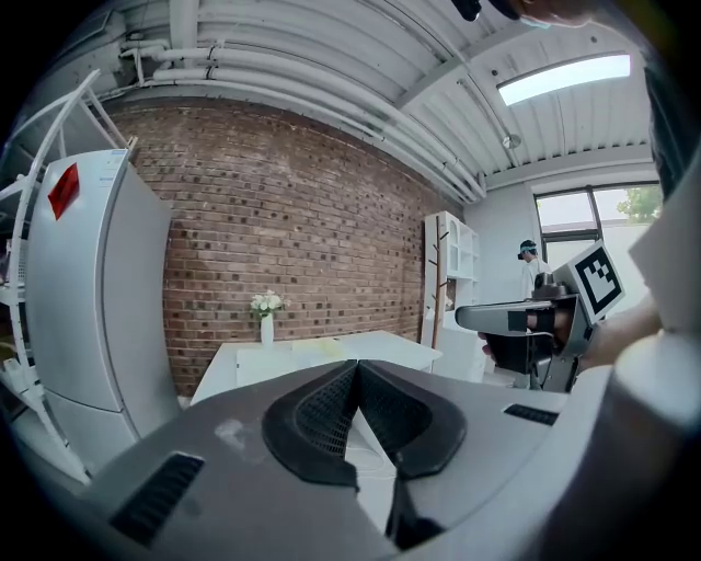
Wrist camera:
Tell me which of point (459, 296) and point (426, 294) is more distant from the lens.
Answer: point (459, 296)
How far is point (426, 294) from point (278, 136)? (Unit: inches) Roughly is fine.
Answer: about 76 inches
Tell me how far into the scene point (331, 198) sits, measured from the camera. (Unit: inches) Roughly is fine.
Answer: about 47 inches
